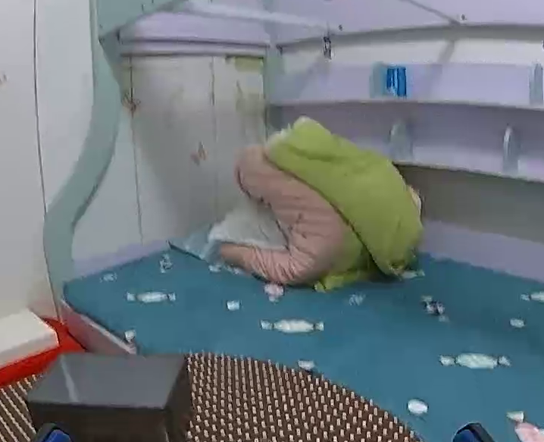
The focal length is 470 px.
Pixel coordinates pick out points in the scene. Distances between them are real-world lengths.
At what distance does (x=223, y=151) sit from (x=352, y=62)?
70.8 centimetres

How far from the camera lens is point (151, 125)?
1.867 meters

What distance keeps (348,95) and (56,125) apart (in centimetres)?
119.7

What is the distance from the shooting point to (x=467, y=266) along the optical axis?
5.574 feet

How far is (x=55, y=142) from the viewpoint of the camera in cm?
158.6

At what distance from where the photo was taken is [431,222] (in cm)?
182.3

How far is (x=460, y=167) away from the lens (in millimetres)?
1605

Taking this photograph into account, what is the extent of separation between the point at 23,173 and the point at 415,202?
1419mm

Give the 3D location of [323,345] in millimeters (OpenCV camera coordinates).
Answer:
(132, 316, 1165)

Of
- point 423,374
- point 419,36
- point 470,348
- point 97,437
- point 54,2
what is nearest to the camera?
point 97,437

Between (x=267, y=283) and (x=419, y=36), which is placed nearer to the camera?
(x=267, y=283)

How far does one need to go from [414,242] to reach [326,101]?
759 millimetres

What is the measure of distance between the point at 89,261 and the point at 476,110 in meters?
1.571

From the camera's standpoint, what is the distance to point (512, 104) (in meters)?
1.405

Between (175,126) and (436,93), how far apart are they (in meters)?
1.069

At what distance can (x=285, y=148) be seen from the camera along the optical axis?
163.2 cm

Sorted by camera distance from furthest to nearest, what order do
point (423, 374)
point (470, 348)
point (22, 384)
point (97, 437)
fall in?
point (470, 348), point (423, 374), point (22, 384), point (97, 437)

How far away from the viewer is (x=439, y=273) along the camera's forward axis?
64.56 inches

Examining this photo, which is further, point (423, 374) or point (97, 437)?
point (423, 374)

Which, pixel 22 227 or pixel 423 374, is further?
pixel 22 227

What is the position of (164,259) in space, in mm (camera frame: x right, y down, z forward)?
(-435, 151, 1867)

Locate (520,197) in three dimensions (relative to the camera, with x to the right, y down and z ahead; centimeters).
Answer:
(90.0, -11.4, 153.5)

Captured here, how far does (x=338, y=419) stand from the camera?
0.435 m
